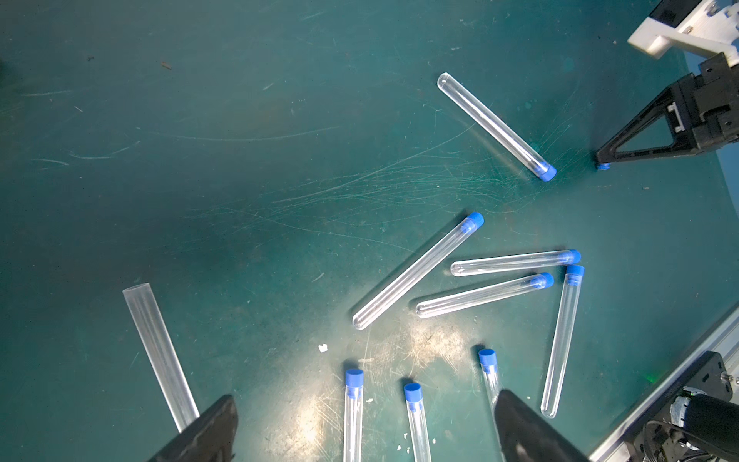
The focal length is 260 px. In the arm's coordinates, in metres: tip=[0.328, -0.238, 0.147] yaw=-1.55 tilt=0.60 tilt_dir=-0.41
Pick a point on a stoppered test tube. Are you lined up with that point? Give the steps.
Stoppered test tube: at (429, 308)
Spot straight below the gripper: (324, 316)
Error right in the image ≈ 0.100 m
Error up in the image ≈ 0.001 m
Image right, in the arm's axes = (cos(yaw), sin(yaw)) = (cos(-1.55), sin(-1.55)) = (0.021, -1.000)
Image up, in the arm's axes = (-sin(yaw), cos(yaw)) = (1.000, 0.021)
Move = error right × image right + error up × image up = 0.100 × (0.021, -1.000) + 0.001 × (1.000, 0.021) = (0.003, -0.100) m
Target = tip + move = (0.328, -0.238) + (0.003, -0.100) = (0.331, -0.338) m
Distance to move = √(0.003² + (-0.100)²) = 0.100 m
Lined up (within 0.02 m)? 0.100 ≥ 0.02, so no
